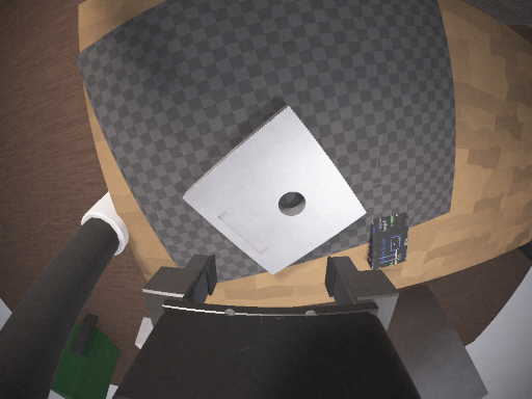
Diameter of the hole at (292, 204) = 3.7cm
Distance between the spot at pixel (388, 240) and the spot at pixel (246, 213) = 24.7cm
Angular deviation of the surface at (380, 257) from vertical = 75°
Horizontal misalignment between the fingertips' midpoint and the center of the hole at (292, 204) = 5.8cm
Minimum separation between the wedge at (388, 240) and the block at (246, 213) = 3.7cm
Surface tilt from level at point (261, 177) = 0°
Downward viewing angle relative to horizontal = 62°
